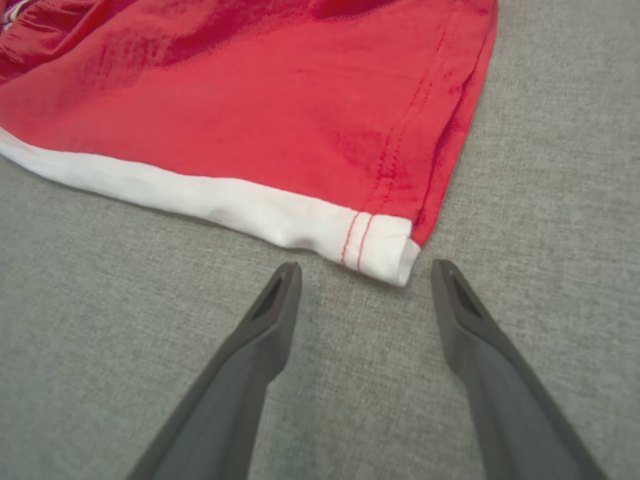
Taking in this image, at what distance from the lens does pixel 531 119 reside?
12.0 centimetres

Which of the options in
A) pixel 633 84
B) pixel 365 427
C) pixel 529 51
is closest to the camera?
pixel 365 427

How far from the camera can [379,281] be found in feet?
0.346

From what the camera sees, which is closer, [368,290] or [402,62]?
[368,290]

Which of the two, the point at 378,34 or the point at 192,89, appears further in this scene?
the point at 192,89

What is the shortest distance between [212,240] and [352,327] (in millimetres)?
64

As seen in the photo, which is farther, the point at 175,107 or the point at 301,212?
the point at 175,107

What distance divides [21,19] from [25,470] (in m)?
0.258

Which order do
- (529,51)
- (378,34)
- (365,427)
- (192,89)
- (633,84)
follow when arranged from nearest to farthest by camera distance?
(365,427) → (633,84) → (529,51) → (378,34) → (192,89)

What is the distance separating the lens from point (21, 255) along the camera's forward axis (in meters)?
0.171

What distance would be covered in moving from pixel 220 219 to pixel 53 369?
0.268 ft

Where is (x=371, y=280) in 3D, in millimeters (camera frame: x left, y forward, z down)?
(-16, 106, 12)

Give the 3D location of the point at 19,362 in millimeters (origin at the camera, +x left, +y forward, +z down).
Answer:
(116, 142, 47)

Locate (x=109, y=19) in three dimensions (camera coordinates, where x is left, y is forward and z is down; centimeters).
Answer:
(12.6, 22.0, -13.3)

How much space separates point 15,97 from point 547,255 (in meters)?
0.282

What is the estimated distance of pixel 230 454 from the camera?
0.064 meters

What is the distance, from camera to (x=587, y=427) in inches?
2.88

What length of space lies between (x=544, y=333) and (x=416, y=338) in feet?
0.106

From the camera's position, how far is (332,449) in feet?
0.293

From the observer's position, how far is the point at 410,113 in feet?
0.419

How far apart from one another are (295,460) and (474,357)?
5.4 centimetres

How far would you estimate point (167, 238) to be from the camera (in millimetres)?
143

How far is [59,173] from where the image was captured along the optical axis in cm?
18.4
